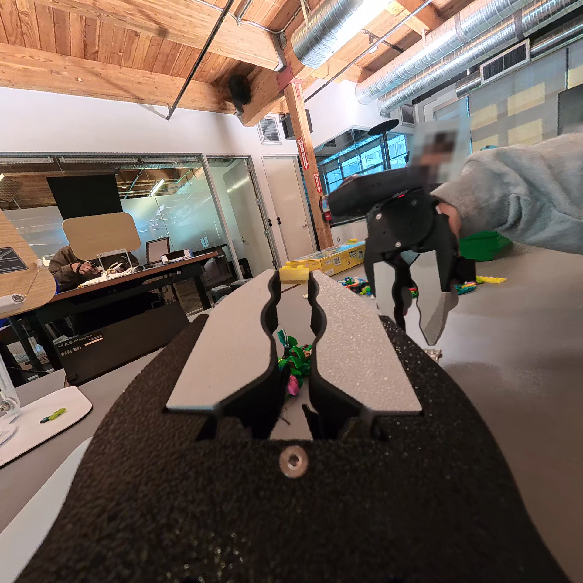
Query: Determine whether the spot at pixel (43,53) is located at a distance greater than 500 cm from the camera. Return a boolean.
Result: False
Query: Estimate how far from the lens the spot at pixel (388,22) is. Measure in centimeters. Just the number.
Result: 363
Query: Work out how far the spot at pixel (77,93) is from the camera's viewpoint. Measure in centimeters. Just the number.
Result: 294
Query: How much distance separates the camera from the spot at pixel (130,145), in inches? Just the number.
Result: 132
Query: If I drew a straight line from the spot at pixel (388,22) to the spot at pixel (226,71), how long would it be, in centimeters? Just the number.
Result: 252
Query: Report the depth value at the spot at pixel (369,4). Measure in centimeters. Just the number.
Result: 219
